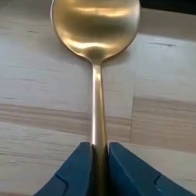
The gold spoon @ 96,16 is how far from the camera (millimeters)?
137 mm, roughly.

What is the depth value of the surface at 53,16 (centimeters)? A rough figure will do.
14 cm.

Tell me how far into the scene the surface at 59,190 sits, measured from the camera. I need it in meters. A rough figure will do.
Estimated at 0.06 m.

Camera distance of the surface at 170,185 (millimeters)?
Its depth is about 69 mm.

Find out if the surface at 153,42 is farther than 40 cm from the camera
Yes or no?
No.

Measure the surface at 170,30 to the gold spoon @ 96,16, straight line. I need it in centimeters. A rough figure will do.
Around 4 cm, point to point.

